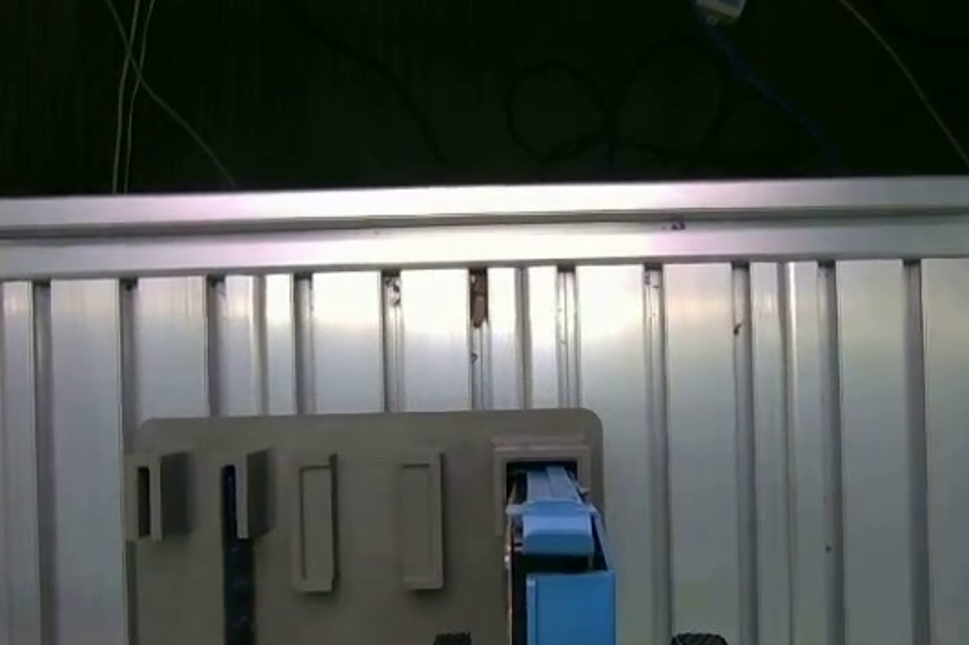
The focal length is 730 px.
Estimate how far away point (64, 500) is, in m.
0.33
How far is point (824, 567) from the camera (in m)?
0.33
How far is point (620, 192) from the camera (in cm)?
32.8
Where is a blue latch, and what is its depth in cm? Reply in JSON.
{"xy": [572, 640], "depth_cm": 16.8}
